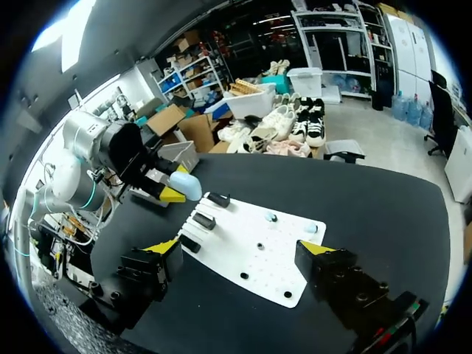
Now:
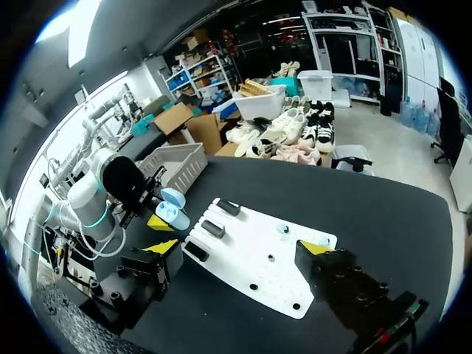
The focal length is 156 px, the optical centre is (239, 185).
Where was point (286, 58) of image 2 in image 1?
[276, 57]
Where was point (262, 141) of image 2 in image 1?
[253, 138]
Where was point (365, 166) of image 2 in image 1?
[357, 159]
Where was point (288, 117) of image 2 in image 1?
[278, 114]
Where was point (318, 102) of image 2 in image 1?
[308, 98]
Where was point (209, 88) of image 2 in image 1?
[201, 89]
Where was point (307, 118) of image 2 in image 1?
[298, 114]
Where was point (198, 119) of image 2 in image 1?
[190, 120]
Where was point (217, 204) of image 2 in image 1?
[208, 197]
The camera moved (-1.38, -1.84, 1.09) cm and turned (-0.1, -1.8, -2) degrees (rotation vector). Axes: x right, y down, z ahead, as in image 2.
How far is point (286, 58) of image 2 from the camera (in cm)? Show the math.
In image 1: (276, 57)
Lens distortion: too large to triangulate
Estimated depth ≈ 236.9 cm
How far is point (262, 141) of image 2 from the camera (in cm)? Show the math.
In image 1: (253, 138)
Lens distortion: small
Without the rotation = (253, 138) rotated by (0.1, 1.8, 2) degrees = (260, 138)
Shift in y = 138 - 141 = -3 px, too small to triangulate
Estimated depth ≈ 78.1 cm
